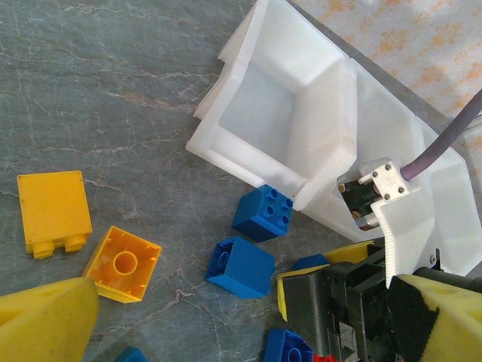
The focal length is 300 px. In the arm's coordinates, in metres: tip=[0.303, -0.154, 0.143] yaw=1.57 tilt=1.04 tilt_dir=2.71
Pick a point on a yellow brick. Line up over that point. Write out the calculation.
Yellow brick: at (53, 211)
Going straight down, the gripper lands at: (126, 309)
Offset right in the picture ≈ -0.055 m
Offset up in the picture ≈ 0.047 m
Picture right, in the arm's axes = (cos(yaw), sin(yaw)) = (cos(1.57), sin(1.57)) = (0.001, 1.000)
Picture up, in the arm's axes = (-sin(yaw), cos(yaw)) = (-1.000, 0.001)
Move = offset right · picture right + offset up · picture up = -0.055 · (0.001, 1.000) + 0.047 · (-1.000, 0.001) = (-0.047, -0.055) m
New position = tip + move = (0.303, -0.154) + (-0.047, -0.055) = (0.256, -0.209) m
Length of the move = √((-0.047)² + (-0.055)²) = 0.072 m
Already lined up (within 0.02 m)? 0.072 ≥ 0.02, so no
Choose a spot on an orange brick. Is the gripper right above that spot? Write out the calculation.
Orange brick: at (123, 264)
Going straight down, the gripper lands at: (126, 309)
Offset right in the picture ≈ -0.015 m
Offset up in the picture ≈ 0.022 m
Picture right, in the arm's axes = (cos(yaw), sin(yaw)) = (cos(1.57), sin(1.57)) = (0.001, 1.000)
Picture up, in the arm's axes = (-sin(yaw), cos(yaw)) = (-1.000, 0.001)
Move = offset right · picture right + offset up · picture up = -0.015 · (0.001, 1.000) + 0.022 · (-1.000, 0.001) = (-0.022, -0.015) m
New position = tip + move = (0.303, -0.154) + (-0.022, -0.015) = (0.281, -0.169) m
Length of the move = √((-0.022)² + (-0.015)²) = 0.027 m
Lined up (within 0.02 m)? 0.027 ≥ 0.02, so no
